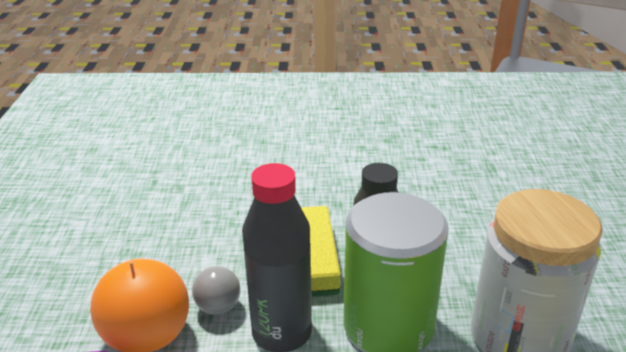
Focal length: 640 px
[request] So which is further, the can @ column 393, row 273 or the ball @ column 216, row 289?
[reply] the ball
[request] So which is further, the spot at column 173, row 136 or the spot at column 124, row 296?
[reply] the spot at column 173, row 136
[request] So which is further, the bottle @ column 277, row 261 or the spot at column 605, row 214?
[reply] the spot at column 605, row 214
